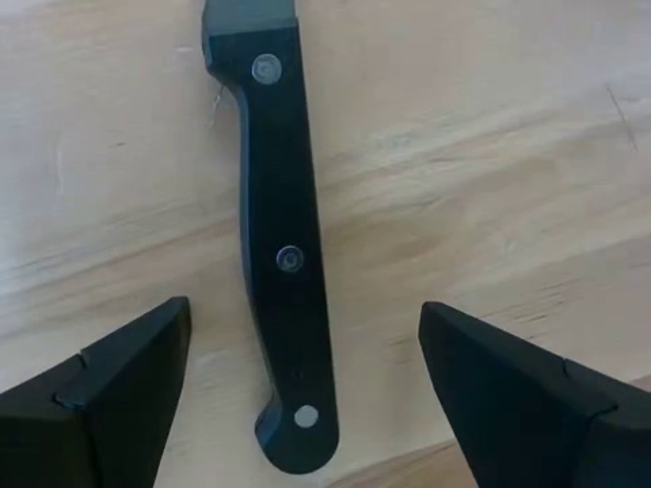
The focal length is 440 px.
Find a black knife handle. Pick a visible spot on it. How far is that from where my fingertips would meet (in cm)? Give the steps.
Where the fingertips would meet: at (302, 325), depth ≈ 11.0 cm
Black knife handle: at (281, 248), depth ≈ 9.0 cm
Ahead = object depth − fingertip depth = 9.0 − 11.0 = -2.0 cm
Right of the fingertips ≈ -0.6 cm
Down from the fingertips ≈ -1.9 cm
Total distance = √(ahead² + right² + down²) = √((-2.0)² + (-0.6)² + (-1.9)²) = 2.8 cm
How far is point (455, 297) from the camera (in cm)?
11.3
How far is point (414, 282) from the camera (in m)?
0.110
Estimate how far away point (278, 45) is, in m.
0.081
